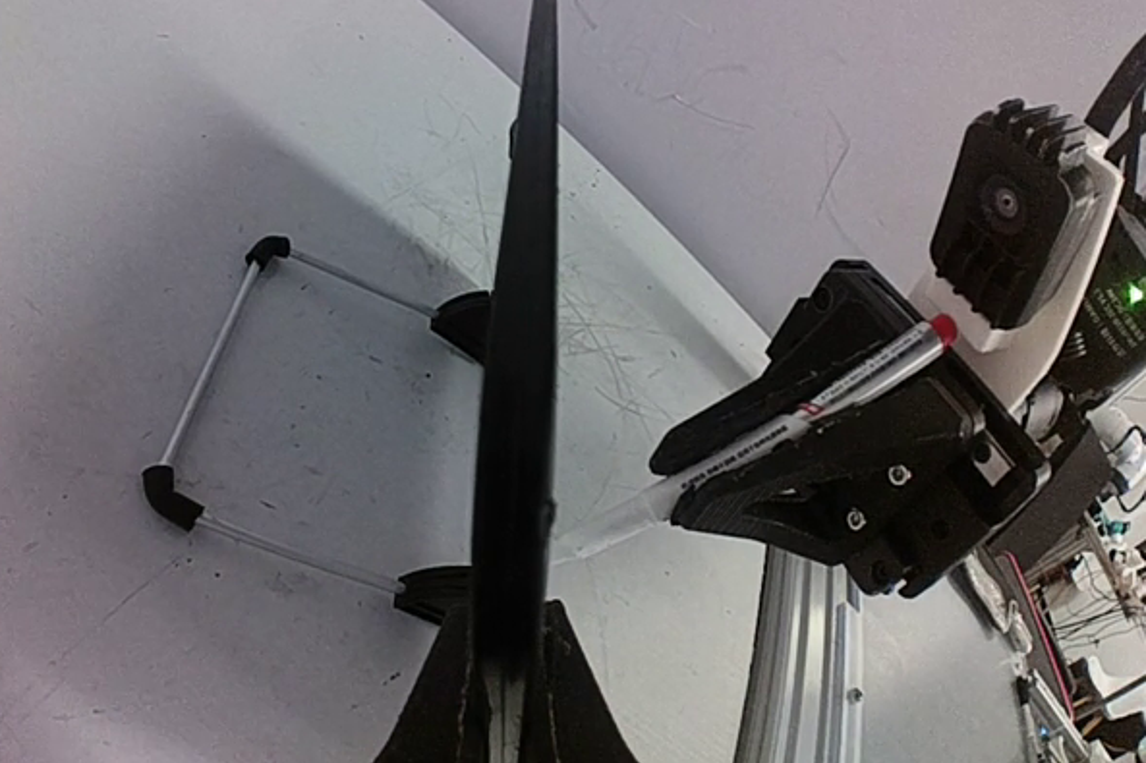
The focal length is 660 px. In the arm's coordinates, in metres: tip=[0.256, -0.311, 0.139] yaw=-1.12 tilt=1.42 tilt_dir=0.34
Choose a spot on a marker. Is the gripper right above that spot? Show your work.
Marker: at (920, 342)
Going straight down, the gripper lands at: (247, 749)
Error right in the image ~ 0.091 m
Error up in the image ~ 0.071 m
Image right, in the arm's axes = (cos(yaw), sin(yaw)) = (cos(-1.12), sin(-1.12)) = (0.436, -0.900)
Image up, in the arm's axes = (-sin(yaw), cos(yaw)) = (0.900, 0.436)
Move = error right * image right + error up * image up = 0.091 * (0.436, -0.900) + 0.071 * (0.900, 0.436) = (0.104, -0.051) m
Goal = tip + move = (0.256, -0.311) + (0.104, -0.051) = (0.360, -0.362) m
Distance to move = sqrt(0.104**2 + (-0.051)**2) = 0.116 m
Lined up (within 0.02 m)? 0.116 >= 0.02, so no
